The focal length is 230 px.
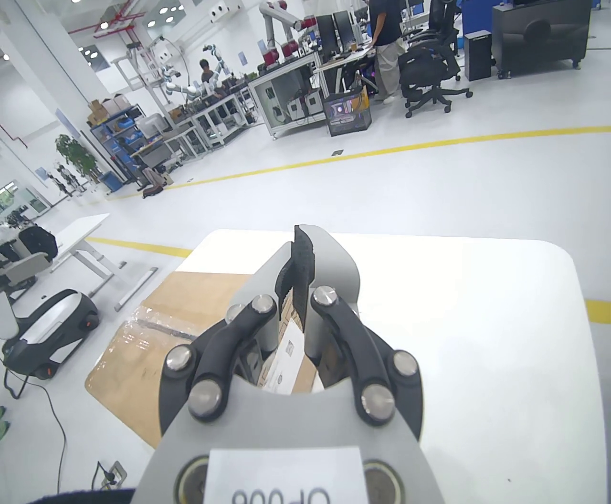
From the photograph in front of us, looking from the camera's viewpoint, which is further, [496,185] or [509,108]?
[509,108]

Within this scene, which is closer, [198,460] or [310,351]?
[198,460]

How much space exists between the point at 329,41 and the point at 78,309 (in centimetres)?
374.3

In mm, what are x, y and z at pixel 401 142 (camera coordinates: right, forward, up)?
(1005, 2150, 951)

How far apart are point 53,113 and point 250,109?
3.83m

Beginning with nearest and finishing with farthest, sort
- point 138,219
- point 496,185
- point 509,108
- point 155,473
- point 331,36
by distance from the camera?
point 155,473 < point 496,185 < point 509,108 < point 331,36 < point 138,219

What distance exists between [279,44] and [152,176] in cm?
319.9

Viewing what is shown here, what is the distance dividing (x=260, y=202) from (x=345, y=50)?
228.8cm

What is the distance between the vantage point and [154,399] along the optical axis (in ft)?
0.91

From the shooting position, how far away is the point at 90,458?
1.00 m

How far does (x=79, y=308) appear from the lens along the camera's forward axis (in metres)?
1.66

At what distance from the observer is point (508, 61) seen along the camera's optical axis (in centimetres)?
227.0

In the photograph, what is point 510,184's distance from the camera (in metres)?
1.29

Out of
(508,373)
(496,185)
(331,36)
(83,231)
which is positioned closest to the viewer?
(508,373)

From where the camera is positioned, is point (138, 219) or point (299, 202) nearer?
point (299, 202)

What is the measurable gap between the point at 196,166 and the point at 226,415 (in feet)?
16.32

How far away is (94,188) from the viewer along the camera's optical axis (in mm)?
5251

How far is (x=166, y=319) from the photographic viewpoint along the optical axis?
0.37 m

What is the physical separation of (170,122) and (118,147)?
3.997 feet

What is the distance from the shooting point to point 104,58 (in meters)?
4.96

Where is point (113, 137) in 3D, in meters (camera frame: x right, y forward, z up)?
(-3.653, 4.404, 2.083)

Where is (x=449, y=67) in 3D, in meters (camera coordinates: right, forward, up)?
(1.579, 2.193, 1.799)

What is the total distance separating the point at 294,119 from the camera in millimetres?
3373
